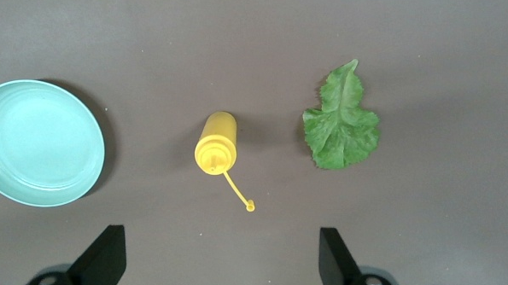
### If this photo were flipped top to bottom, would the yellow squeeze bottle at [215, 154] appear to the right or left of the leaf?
left

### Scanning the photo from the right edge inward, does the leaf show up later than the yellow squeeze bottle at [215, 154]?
no

